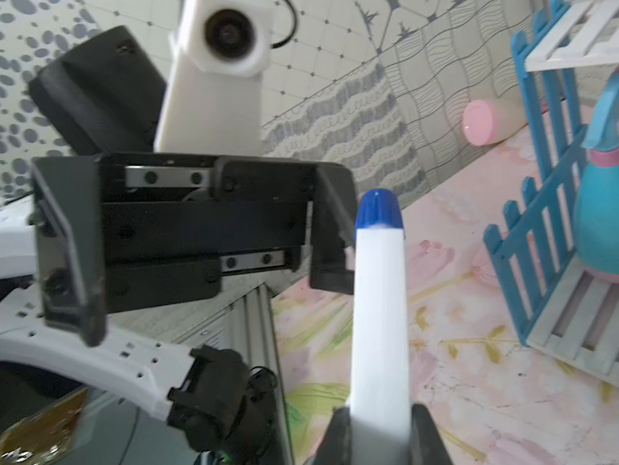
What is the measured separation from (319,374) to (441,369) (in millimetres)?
184

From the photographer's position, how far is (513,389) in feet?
1.309

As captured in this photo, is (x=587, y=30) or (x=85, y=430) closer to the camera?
(x=587, y=30)

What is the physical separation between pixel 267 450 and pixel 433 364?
0.236 metres

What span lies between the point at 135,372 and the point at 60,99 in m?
0.293

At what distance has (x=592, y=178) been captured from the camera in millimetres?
350

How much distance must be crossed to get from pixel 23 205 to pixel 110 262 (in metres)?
0.185

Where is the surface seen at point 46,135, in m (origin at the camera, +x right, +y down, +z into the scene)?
(-0.377, -0.136, 0.636)

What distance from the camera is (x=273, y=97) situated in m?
0.657

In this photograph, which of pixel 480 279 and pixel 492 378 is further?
pixel 480 279

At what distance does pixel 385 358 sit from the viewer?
0.087 meters

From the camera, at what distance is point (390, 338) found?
0.294ft

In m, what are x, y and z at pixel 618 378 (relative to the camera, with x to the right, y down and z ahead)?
(0.298, 0.132, 0.332)

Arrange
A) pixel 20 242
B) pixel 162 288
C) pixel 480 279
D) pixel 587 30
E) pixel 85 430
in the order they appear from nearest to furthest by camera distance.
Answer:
pixel 162 288 → pixel 587 30 → pixel 20 242 → pixel 480 279 → pixel 85 430

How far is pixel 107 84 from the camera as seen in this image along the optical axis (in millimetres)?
235

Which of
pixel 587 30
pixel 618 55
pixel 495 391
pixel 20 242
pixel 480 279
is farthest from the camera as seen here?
pixel 480 279

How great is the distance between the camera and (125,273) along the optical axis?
193mm

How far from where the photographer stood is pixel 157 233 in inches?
7.97

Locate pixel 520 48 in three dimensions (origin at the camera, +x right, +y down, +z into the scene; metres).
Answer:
(0.191, -0.155, 0.311)

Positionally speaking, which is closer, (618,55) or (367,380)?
(367,380)

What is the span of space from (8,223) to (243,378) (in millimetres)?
281

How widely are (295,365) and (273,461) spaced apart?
0.131m

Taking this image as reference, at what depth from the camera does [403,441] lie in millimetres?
78
